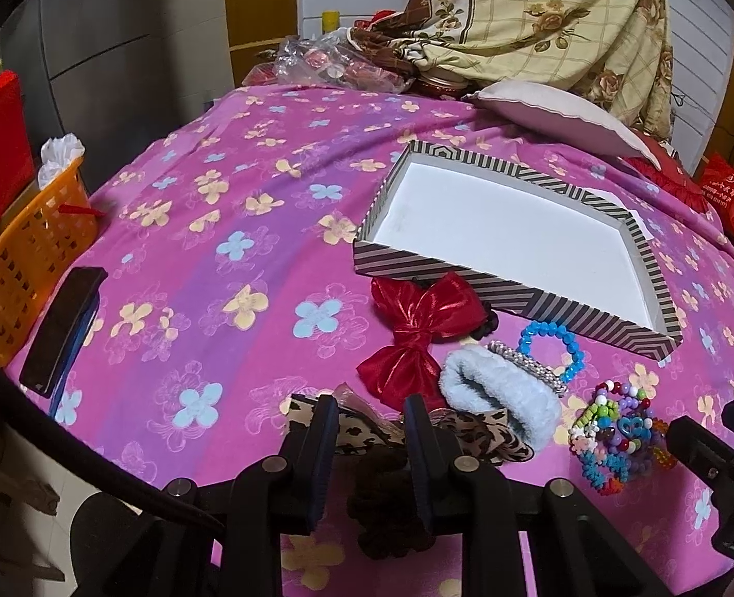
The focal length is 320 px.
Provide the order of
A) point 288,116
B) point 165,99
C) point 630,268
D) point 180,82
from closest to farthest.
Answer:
point 630,268, point 288,116, point 165,99, point 180,82

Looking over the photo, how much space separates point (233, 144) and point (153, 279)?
0.319m

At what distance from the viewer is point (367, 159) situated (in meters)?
0.409

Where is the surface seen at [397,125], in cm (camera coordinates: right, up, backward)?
(4.7, 28.3, -46.1)

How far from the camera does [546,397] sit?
157 millimetres

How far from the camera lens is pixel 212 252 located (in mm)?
288

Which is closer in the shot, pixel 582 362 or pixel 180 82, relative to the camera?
pixel 582 362

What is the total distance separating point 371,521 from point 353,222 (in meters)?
0.263

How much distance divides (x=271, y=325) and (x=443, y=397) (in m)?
0.137

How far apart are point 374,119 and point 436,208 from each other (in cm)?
30.8

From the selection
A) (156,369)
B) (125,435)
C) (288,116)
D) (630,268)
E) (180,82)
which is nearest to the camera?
(125,435)

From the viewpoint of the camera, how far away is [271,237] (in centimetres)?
30.3

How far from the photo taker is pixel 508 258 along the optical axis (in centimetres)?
28.8

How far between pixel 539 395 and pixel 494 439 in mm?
50

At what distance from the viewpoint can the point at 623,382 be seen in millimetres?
204

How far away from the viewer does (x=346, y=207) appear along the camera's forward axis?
1.087 ft

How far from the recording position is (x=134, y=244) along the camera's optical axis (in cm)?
29.5

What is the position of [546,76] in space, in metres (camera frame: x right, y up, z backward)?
(0.494, 0.640, -0.622)

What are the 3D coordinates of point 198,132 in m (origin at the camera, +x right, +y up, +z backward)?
(-0.339, 0.342, -0.512)

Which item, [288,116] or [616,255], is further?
[288,116]

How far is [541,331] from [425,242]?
0.135 m

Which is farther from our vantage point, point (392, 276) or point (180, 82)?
point (180, 82)

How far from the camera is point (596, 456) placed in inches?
6.29
